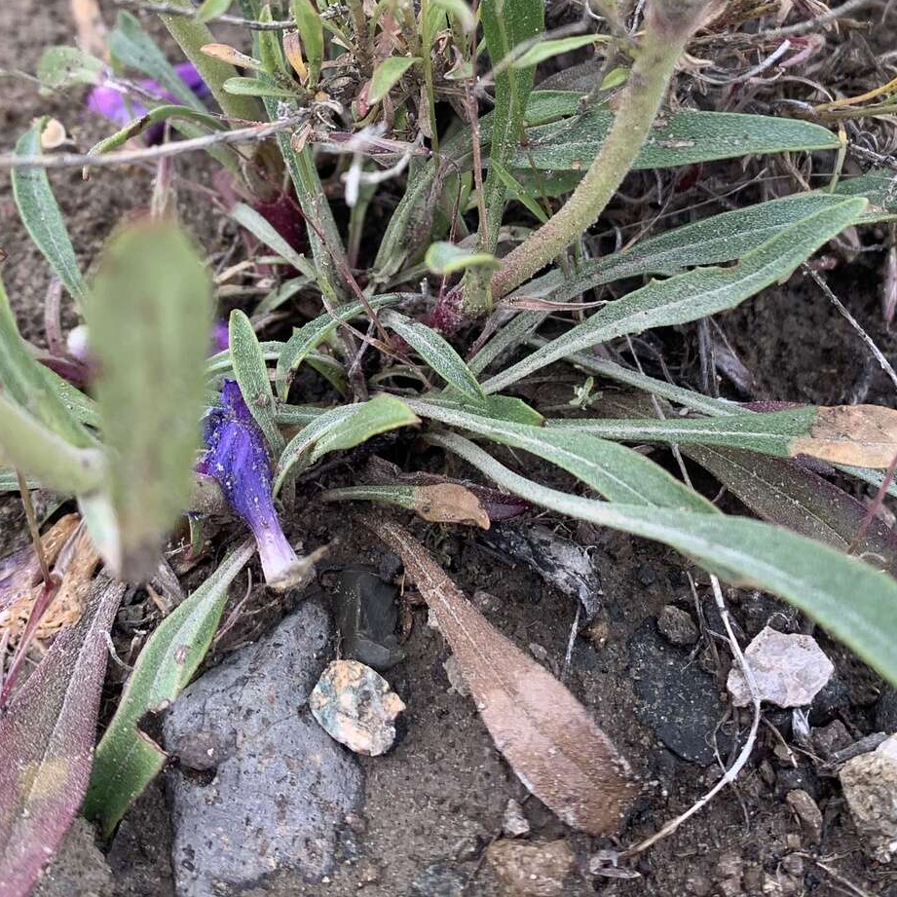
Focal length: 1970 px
So how far away from us is the green leaf at (809,590) in this picture?
A. 214 mm
B. 40 mm
C. 122 mm
D. 69 mm
Answer: A
Give me a length estimate for the dried brown leaf at (522,704).
A. 107 mm
B. 23 mm
C. 50 mm
D. 230 mm
Answer: C
